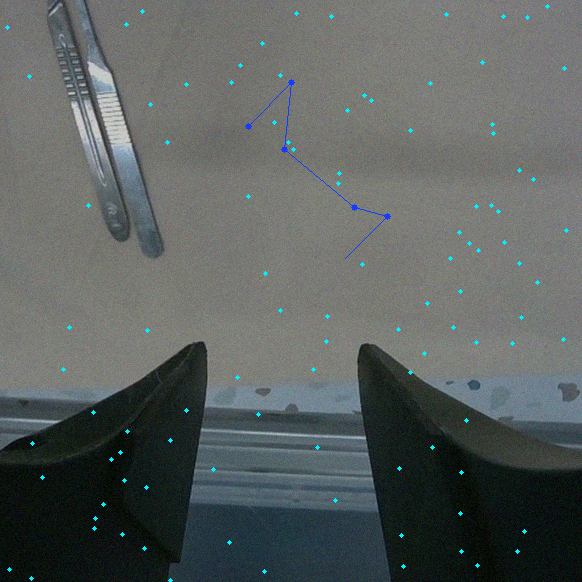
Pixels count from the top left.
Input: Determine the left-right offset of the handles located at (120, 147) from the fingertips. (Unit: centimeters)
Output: left by 7.5
